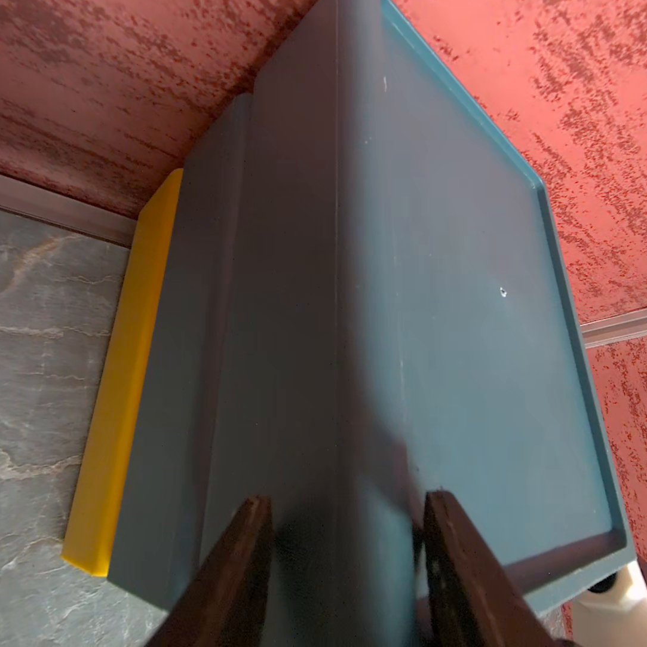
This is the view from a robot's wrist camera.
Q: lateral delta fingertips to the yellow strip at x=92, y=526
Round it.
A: The lateral move that lines the hand up with the yellow strip is 5 inches to the left.
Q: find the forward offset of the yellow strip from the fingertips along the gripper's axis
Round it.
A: To be level with the yellow strip, the gripper must still advance 2 inches.
